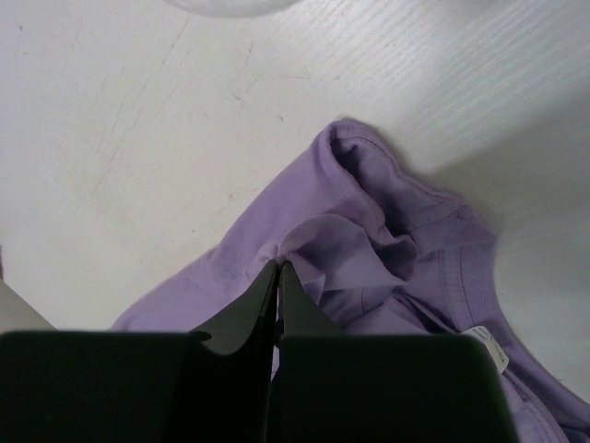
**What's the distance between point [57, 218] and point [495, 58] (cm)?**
Around 45.1 cm.

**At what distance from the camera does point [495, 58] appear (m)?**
0.140 m.

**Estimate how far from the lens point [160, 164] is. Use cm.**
That's 27.2 cm.

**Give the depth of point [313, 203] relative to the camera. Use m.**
I'd say 0.199 m.

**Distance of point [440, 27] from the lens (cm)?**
Roughly 14.2 cm.

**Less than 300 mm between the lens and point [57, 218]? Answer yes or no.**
no

